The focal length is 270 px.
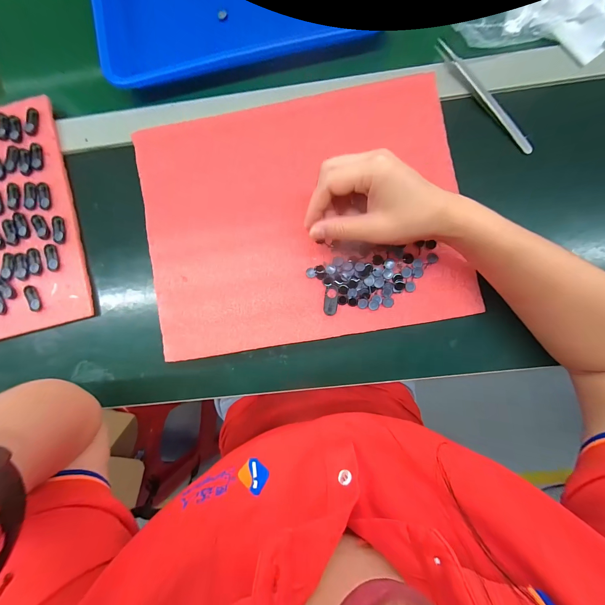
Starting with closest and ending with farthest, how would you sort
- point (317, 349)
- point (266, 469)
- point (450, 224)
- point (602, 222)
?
point (450, 224)
point (266, 469)
point (317, 349)
point (602, 222)

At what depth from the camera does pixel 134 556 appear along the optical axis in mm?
166

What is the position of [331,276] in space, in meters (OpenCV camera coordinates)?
(0.030, -0.027, 0.280)

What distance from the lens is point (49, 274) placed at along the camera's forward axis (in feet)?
0.990

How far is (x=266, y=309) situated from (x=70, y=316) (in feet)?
0.734

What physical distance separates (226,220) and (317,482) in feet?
0.885

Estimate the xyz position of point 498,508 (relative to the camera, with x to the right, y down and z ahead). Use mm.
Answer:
(127, 134, 171)

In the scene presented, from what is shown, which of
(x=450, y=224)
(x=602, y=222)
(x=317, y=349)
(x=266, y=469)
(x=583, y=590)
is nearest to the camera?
(x=583, y=590)

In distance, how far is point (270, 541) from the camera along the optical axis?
0.157m

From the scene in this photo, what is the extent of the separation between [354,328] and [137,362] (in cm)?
24.5

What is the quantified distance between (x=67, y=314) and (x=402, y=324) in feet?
1.215

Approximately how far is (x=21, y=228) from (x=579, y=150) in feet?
2.535

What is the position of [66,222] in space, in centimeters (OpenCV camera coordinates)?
(-27.0, -9.2, 30.3)

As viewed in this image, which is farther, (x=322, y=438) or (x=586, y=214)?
(x=586, y=214)

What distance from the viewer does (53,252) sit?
302 millimetres

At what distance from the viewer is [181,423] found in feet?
2.896

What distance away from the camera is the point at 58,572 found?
0.162 meters

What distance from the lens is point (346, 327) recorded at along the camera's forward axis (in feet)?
0.915

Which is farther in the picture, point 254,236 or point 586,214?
point 586,214

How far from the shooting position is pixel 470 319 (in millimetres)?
279

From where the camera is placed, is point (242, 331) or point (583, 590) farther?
point (242, 331)

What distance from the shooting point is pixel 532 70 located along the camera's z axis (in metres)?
0.319

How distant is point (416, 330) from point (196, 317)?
9.33 inches
